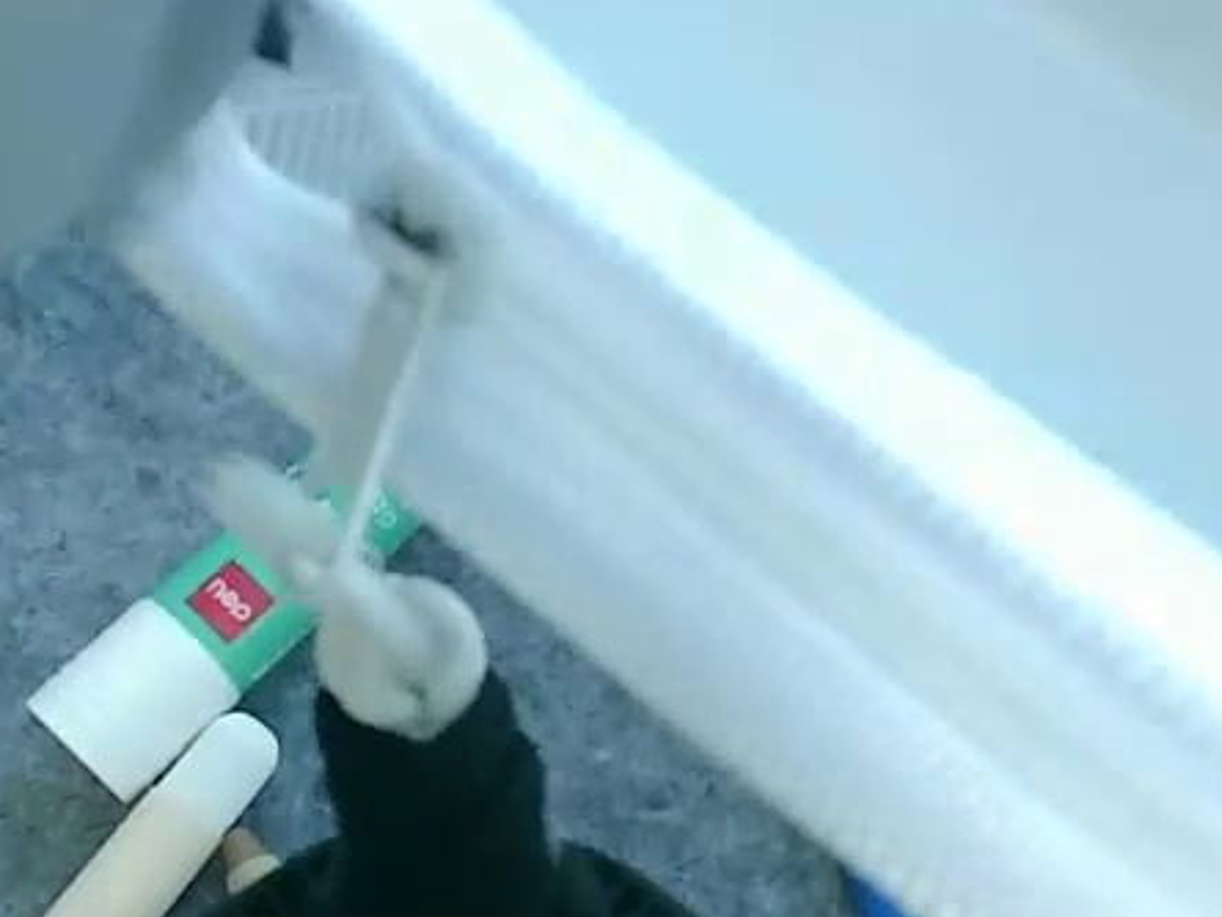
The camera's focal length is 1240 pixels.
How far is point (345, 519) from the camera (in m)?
0.08
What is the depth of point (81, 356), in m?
0.21
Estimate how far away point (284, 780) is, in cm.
17.2
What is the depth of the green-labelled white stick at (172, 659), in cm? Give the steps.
True size ≈ 1.9 cm
Endpoints: (127, 611), (221, 711)
Apparent size = √((221 - 127)² + (711 - 611)²) = 137 px
Distance from the camera = focal length × true size / apparent size = 1240 × 1.9 / 137 = 17.2 cm
